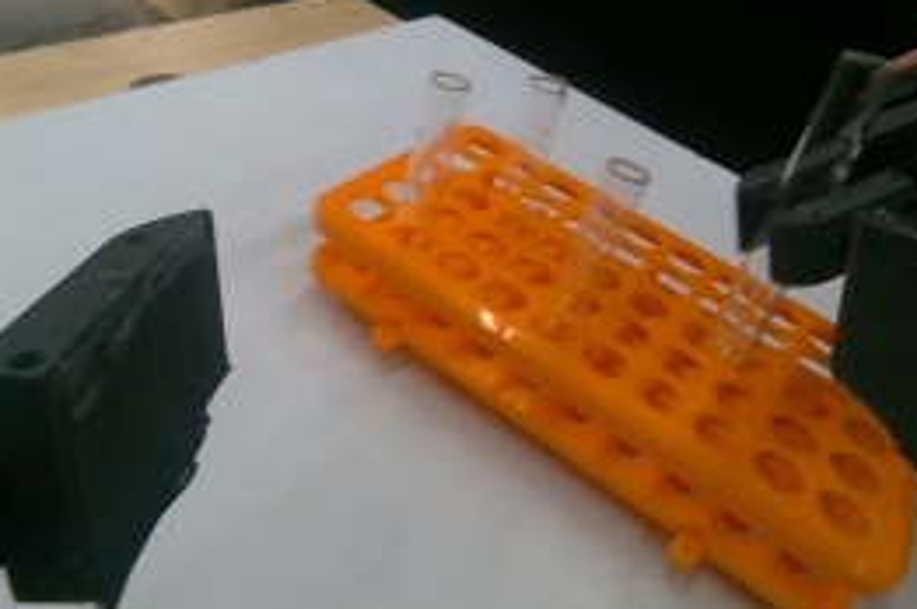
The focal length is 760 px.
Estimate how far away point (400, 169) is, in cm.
34.6
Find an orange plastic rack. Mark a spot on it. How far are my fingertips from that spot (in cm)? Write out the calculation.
Where the fingertips would meet: at (518, 251), depth ≈ 11.2 cm
Orange plastic rack: at (743, 453), depth ≈ 25.5 cm
Ahead = object depth - fingertip depth = 25.5 - 11.2 = 14.3 cm
Right of the fingertips ≈ 8.9 cm
Down from the fingertips ≈ 7.1 cm
Distance = √(ahead² + right² + down²) = √(14.3² + 8.9² + 7.1²) = 18.3 cm
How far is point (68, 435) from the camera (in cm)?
6.6
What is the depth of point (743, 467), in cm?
25.0
